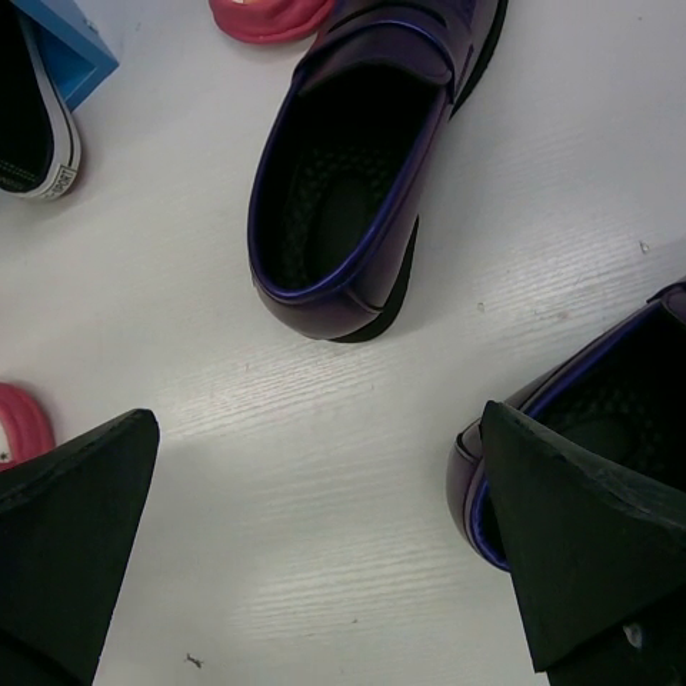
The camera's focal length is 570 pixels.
The lateral move that lines the hand up with the dark purple loafer seen at (386,72) is 3 cm right.
The remaining forward travel before the fingers are even with the pink flip-flop seen at (250,20) is 29 cm.
With respect to the fingers, the pink flip-flop seen at (250,20) is located on the left.
The dark purple loafer seen at (386,72) is at a depth of 26 cm.
